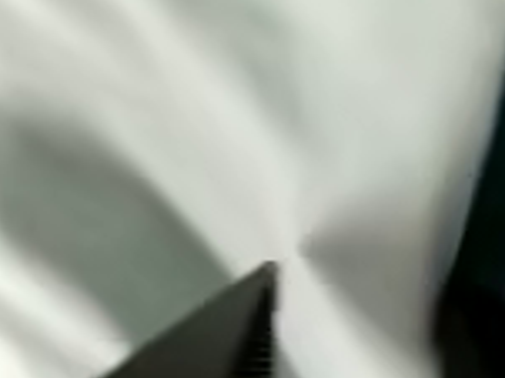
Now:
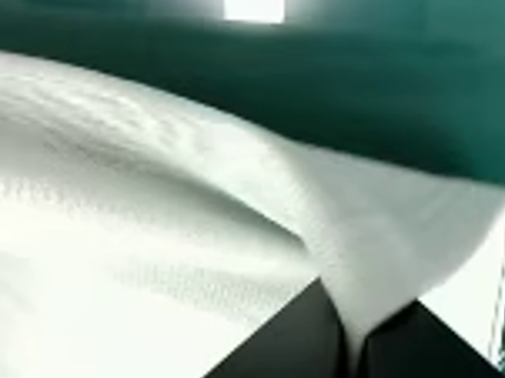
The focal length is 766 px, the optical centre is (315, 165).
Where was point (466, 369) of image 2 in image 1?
on the gripper
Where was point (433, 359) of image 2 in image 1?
on the gripper
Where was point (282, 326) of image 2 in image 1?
on the gripper
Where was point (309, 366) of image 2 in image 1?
on the gripper
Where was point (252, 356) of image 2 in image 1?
on the gripper
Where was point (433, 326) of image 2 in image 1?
on the gripper
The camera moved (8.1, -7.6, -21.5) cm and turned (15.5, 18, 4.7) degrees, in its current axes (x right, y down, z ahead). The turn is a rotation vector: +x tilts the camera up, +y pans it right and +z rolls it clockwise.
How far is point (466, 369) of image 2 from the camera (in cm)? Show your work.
In image 1: it moves with the camera, so can't triangulate
Depth by eye ≈ 11.3 cm
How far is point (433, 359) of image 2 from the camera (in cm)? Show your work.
In image 1: it moves with the camera, so can't triangulate
Depth by eye ≈ 11.6 cm
